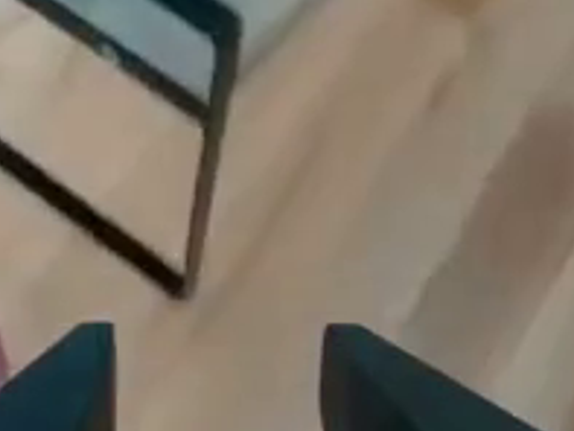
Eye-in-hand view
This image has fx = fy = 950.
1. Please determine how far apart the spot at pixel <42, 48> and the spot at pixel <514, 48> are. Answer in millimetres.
My estimate is 225 millimeters.
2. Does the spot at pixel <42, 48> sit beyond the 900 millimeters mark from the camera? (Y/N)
N
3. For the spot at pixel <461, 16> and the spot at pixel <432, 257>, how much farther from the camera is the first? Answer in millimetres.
The gap is 63 millimeters.
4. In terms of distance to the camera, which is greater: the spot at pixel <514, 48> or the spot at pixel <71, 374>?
The spot at pixel <514, 48> is the farther one.
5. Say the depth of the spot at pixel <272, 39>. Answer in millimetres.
275 millimeters from the camera.
